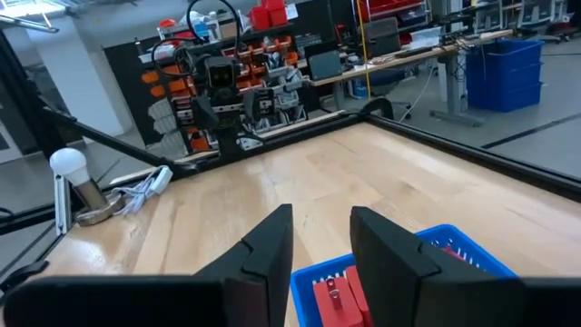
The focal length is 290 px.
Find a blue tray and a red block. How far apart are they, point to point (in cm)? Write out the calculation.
Blue tray: at (442, 235), depth ≈ 25.5 cm
Red block: at (339, 312), depth ≈ 20.5 cm
Difference in the image plane ≈ 10.7 cm
Depth difference = 25.5 - 20.5 = 5.0 cm
Distance = √(difference in the image plane² + depth difference²) = √(10.7² + 5.0²) = 11.8 cm
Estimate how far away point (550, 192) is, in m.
0.351
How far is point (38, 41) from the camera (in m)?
4.323
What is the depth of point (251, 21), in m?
2.242
